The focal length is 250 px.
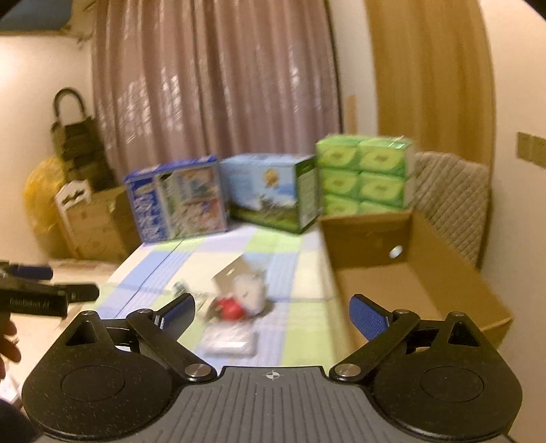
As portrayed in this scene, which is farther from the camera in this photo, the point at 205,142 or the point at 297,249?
the point at 205,142

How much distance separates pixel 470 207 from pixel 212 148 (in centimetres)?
143.9

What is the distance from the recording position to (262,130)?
1528 millimetres

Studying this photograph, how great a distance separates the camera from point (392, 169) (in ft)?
1.83

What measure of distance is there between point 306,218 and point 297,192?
98 millimetres

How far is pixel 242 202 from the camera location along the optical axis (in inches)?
30.29

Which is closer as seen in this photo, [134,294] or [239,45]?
[134,294]

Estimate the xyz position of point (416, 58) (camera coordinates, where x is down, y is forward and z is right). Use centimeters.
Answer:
(-56.6, 57.0, 45.8)

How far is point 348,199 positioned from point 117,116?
1.87 m

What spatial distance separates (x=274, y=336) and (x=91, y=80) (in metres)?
2.34

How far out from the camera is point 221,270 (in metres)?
0.56

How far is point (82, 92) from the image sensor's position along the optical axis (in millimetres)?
1425

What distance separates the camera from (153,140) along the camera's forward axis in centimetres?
161.6

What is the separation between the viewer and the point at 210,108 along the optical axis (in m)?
1.41

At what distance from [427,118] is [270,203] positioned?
0.59 m

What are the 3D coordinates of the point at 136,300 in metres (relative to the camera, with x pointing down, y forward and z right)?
(0.146, 0.503, -0.309)

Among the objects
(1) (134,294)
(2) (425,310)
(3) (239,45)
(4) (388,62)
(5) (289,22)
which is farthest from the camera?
(3) (239,45)

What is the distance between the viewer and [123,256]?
1.23m

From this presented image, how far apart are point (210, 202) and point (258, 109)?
1046 mm

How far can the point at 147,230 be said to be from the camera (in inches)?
28.00

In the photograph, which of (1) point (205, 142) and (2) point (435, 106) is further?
(1) point (205, 142)

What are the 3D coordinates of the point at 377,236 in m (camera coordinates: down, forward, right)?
(0.002, 0.497, 0.216)

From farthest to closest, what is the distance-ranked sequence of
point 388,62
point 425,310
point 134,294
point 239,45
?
1. point 239,45
2. point 388,62
3. point 134,294
4. point 425,310
